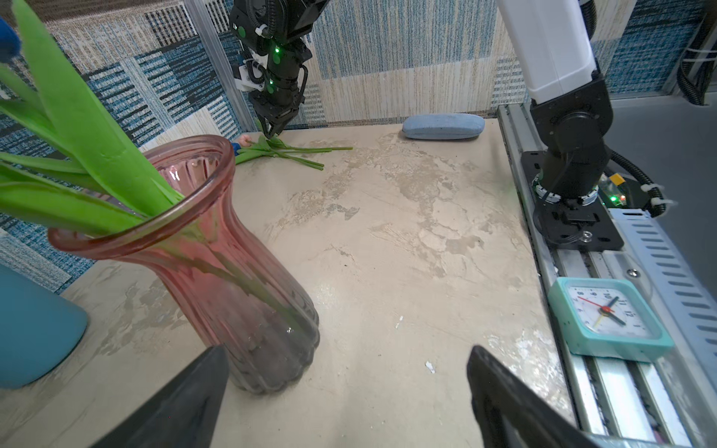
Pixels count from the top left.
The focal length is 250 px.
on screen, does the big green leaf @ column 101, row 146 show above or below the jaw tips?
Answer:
above
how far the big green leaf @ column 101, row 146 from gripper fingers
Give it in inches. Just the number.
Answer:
5.7
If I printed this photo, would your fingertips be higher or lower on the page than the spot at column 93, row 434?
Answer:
higher
